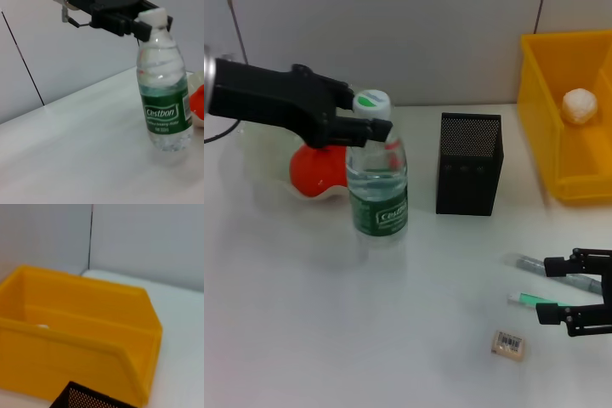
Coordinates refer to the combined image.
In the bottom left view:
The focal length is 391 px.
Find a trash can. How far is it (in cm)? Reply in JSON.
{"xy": [64, 341], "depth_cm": 43.7}
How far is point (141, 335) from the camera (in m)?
0.551
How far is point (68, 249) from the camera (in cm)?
73.5
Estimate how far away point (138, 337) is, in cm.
55.3
